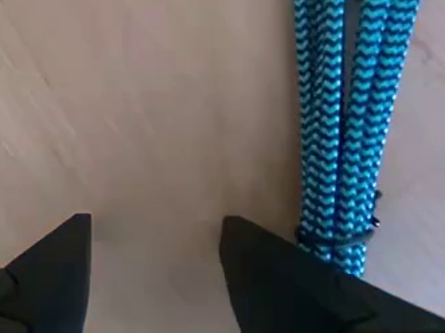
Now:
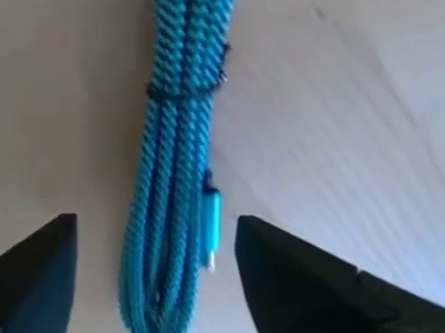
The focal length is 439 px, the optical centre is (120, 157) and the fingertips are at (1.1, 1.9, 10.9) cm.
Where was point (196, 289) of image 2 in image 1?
out of view
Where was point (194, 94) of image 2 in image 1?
[347, 239]
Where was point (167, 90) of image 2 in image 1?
[318, 233]
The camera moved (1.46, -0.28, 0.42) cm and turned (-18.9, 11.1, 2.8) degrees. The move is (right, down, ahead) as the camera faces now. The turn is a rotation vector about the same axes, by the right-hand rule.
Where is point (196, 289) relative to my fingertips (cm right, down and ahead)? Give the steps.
In image 1: out of view, so can't triangulate
Depth ≈ 12.6 cm
Right of the camera = (x − centre x) × depth / focal length = (196 − 120) × 12.6 / 439 = 2.2 cm
Down from the camera = (y − centre y) × depth / focal length = (289 − 157) × 12.6 / 439 = 3.8 cm
Offset = (right, down, depth) − fingertips = (2.2, 3.8, 12.6) − (1.1, 1.9, 10.9) = (1.1, 1.9, 1.7) cm
Between the fingers? no
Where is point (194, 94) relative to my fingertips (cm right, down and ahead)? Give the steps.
In image 1: (347, 239)
Lens distortion: small
With the camera's turn undone = (347, 239) rotated by (18.9, -11.1, -2.8) degrees = (247, 83)
Shift in x = 247 − 194 = 53 px
Pixels from centre = 247 − 120 = 127 px
Depth = (focal length × move right − pixels from centre × move ahead) / shift = (439 × 1.46 − 127 × 0.42) / 53 = (640.94 − 53.34) / 53 = 587.6 / 53 = 11.1 cm
Right of the camera = (x − centre x) × depth / focal length = (194 − 120) × 11.1 / 439 = 1.9 cm
Down from the camera = (y − centre y) × depth / focal length = (94 − 157) × 11.1 / 439 = -1.6 cm
Offset = (right, down, depth) − fingertips = (1.9, -1.6, 11.1) − (1.1, 1.9, 10.9) = (0.8, -3.5, 0.2) cm
Between the fingers? no
